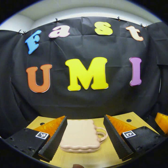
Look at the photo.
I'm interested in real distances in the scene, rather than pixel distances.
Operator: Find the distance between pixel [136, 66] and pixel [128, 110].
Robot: Straight line: 52.1 centimeters.
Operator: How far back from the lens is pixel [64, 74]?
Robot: About 57.8 centimeters.
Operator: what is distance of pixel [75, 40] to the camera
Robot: Around 54.1 centimeters.
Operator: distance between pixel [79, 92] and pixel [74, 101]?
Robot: Roughly 10.2 centimeters.
